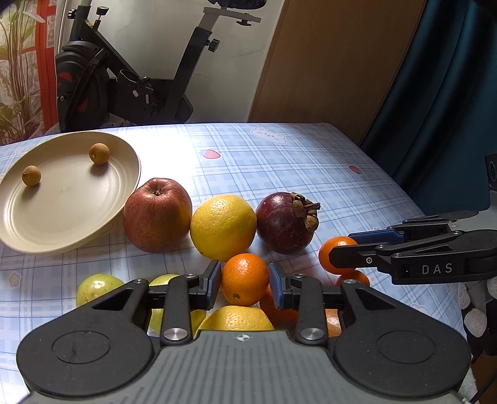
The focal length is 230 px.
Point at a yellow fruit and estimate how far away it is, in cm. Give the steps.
Position in the image: (223, 226)
Endpoints: (193, 243), (253, 210)
Size in pixels = sqrt((253 - 193)^2 + (243 - 210)^2) = 68 px
Real size ≈ 5.6 cm
Distance = focal length * real size / size in pixels = 230 * 5.6 / 68 = 18.9 cm
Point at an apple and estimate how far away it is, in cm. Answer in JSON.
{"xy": [157, 211], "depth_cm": 16.6}
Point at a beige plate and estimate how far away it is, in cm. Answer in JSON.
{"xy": [76, 199], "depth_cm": 20.6}
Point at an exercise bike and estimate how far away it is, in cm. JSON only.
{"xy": [88, 94], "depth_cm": 78.1}
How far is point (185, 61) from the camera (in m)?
0.721
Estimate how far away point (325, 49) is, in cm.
41.0
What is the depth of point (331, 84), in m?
0.470
